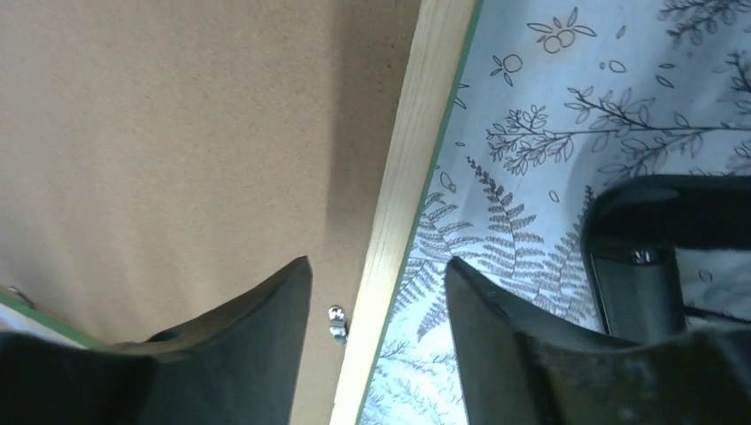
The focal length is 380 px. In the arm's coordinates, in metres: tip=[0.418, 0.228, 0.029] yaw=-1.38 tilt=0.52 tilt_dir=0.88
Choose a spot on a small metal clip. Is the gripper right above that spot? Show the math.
Small metal clip: at (337, 328)
Where the gripper would land: (394, 237)
Gap right in the picture: about -0.031 m
Gap up in the picture: about -0.062 m
Picture right, in the arm's axes = (cos(yaw), sin(yaw)) = (cos(-1.38), sin(-1.38)) = (0.190, -0.982)
Picture up, in the arm's axes = (-sin(yaw), cos(yaw)) = (0.982, 0.190)
Move = gap right * picture right + gap up * picture up = -0.031 * (0.190, -0.982) + (-0.062) * (0.982, 0.190) = (-0.067, 0.019) m
Target = tip + move = (0.418, 0.228) + (-0.067, 0.019) = (0.351, 0.247) m
Distance to move = sqrt((-0.067)^2 + 0.019^2) = 0.070 m
Lined up (within 0.02 m)? 0.070 >= 0.02, so no
